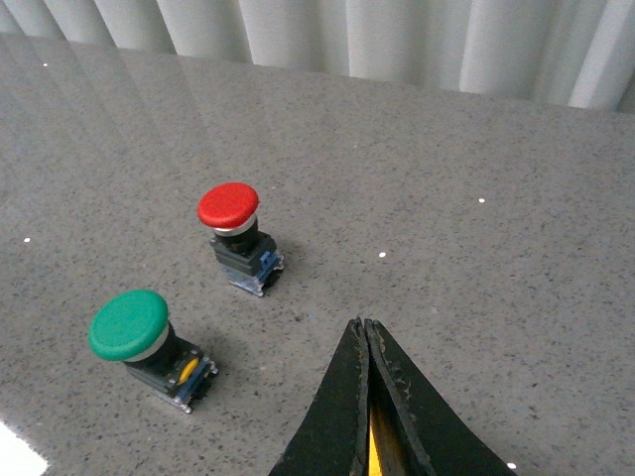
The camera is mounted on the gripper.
What's the depth of the spot at pixel (601,135) in this frame?
A. 75.0 centimeters B. 36.6 centimeters
B
how far away is the spot at pixel (372,84) from the camera in this shot
A. 28.0 centimeters B. 49.1 centimeters C. 86.2 centimeters D. 15.9 centimeters
B
Compute the norm of the vector from the spot at pixel (24,330) to the spot at pixel (7,355). In cm, please.
2.0 centimeters
Which one is more distant from the lens: the spot at pixel (454,297) or the spot at pixel (573,408)?
A. the spot at pixel (454,297) B. the spot at pixel (573,408)
A
Which one is closer to the lens, the spot at pixel (7,355) or the spot at pixel (268,176), in this image?
A. the spot at pixel (268,176) B. the spot at pixel (7,355)
B
